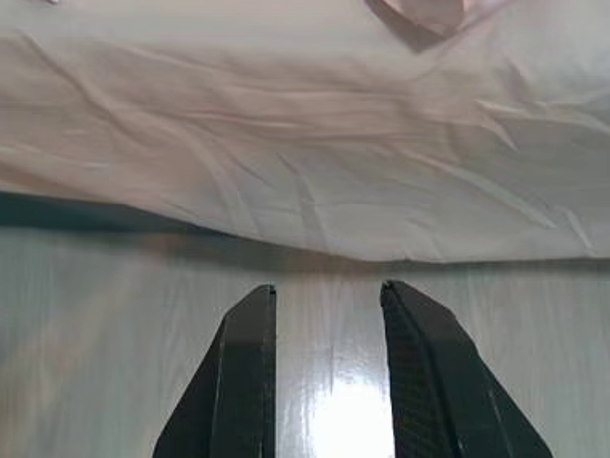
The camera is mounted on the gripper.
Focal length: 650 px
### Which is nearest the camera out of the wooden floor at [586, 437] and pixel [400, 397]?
pixel [400, 397]

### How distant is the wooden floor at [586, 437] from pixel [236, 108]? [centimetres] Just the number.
55.9

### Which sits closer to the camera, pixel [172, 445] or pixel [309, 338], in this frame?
pixel [172, 445]

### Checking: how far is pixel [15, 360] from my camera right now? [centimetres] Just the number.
67.6

